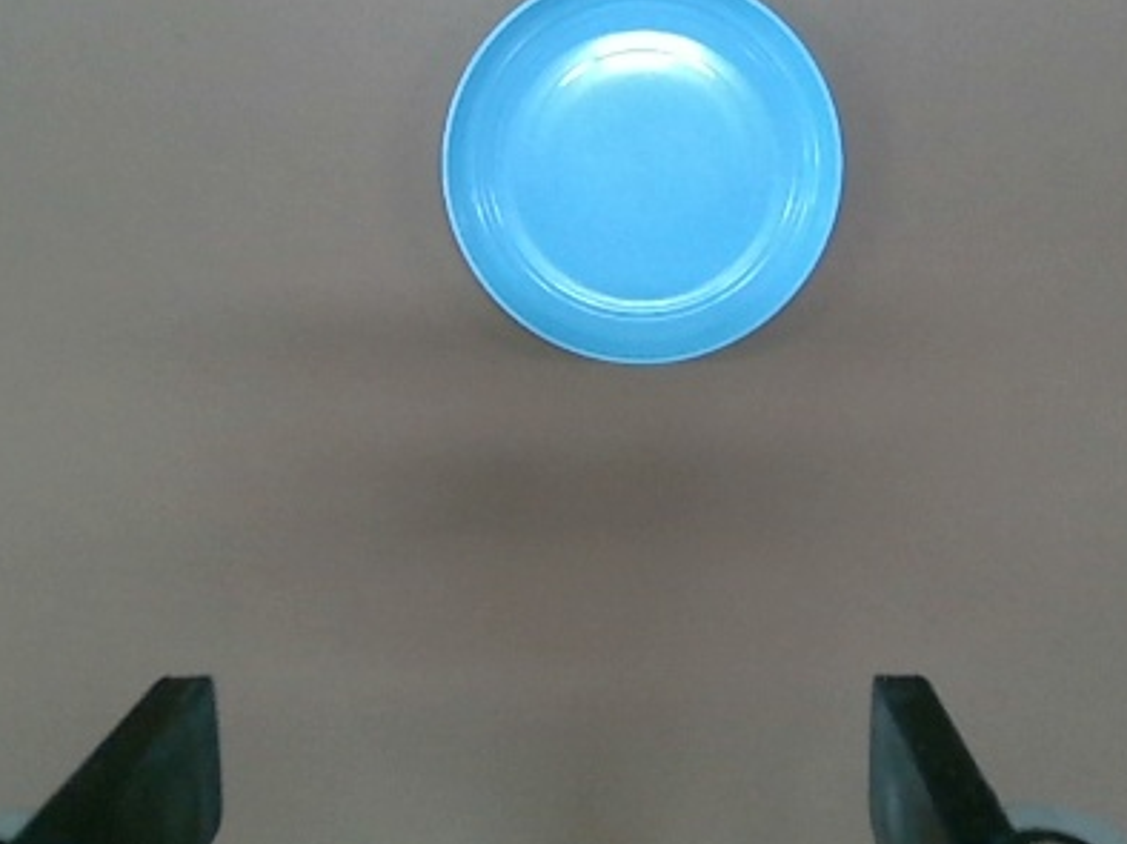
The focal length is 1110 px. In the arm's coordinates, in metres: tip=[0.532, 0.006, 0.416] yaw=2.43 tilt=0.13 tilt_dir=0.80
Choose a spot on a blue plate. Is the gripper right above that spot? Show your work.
Blue plate: at (645, 155)
Where the gripper would land: (604, 228)
Error right in the image ≈ 0.021 m
Error up in the image ≈ 0.037 m
Image right, in the arm's axes = (cos(yaw), sin(yaw)) = (cos(2.43), sin(2.43)) = (-0.757, 0.653)
Image up, in the arm's axes = (-sin(yaw), cos(yaw)) = (-0.653, -0.757)
Move = error right × image right + error up × image up = 0.021 × (-0.757, 0.653) + 0.037 × (-0.653, -0.757) = (-0.040, -0.014) m
Target = tip + move = (0.532, 0.006) + (-0.040, -0.014) = (0.492, -0.008) m
Length of the move = √((-0.040)² + (-0.014)²) = 0.042 m
Lined up (within 0.02 m)? 0.042 ≥ 0.02, so no
